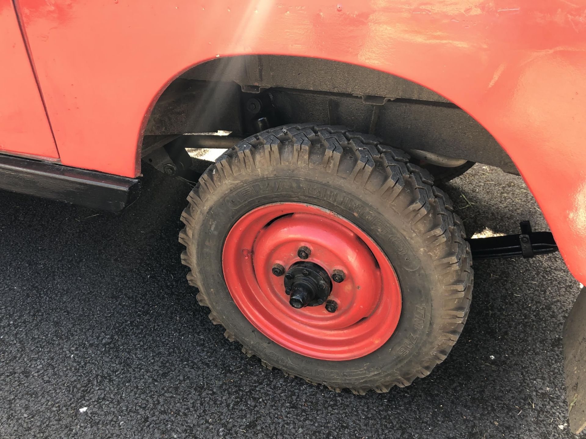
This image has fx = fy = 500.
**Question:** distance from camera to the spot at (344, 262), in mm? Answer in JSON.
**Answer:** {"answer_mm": 1137}

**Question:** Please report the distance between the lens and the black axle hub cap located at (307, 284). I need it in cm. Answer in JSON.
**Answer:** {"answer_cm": 115.3}

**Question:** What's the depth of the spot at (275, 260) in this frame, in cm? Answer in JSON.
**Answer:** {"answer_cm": 122.6}

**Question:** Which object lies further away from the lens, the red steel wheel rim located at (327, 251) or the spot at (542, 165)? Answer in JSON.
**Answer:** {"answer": "red steel wheel rim located at (327, 251)"}

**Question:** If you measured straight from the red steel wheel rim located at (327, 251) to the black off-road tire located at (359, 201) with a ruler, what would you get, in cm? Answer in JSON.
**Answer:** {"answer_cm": 18.3}

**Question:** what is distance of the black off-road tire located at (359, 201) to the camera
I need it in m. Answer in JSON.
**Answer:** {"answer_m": 1.022}

